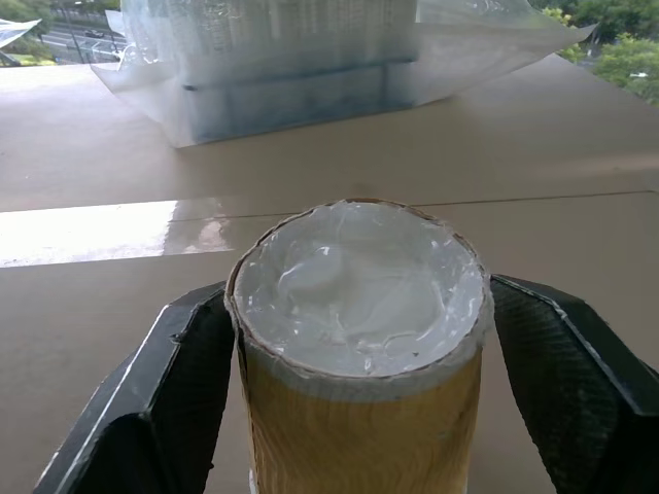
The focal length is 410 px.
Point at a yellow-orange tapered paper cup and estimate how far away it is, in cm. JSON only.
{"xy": [361, 340], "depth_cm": 7.5}
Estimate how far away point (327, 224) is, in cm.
9.8
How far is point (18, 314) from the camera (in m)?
0.186
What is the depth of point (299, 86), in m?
0.348
